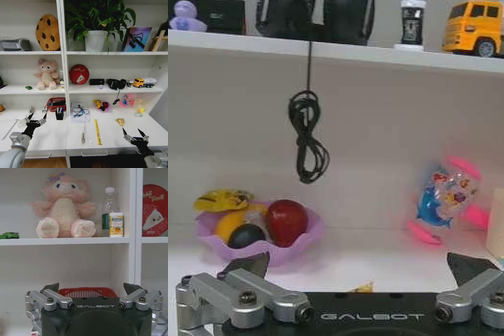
camera range to the pink fruit bowl near 260,225	0.65 m.
range the point at 235,187 to the pink fruit bowl near 260,225	0.13 m.
the point at 347,232 range from camera	0.76 m.
lens-to-point at 284,178 distance	0.75 m.
3D distance between the point at 284,178 and the point at 198,265	0.24 m.
depth at the point at 486,216	0.77 m.
